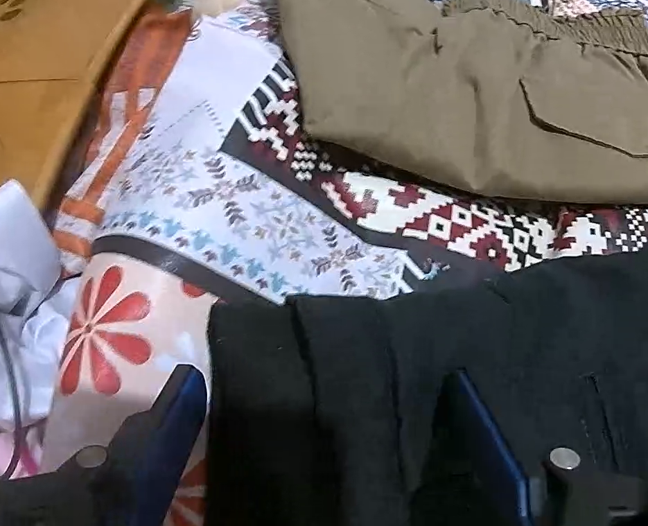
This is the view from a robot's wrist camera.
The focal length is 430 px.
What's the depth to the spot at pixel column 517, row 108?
19.8 centimeters.
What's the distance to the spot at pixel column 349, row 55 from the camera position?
18.2 centimeters.
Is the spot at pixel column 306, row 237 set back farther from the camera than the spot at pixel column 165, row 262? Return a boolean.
True
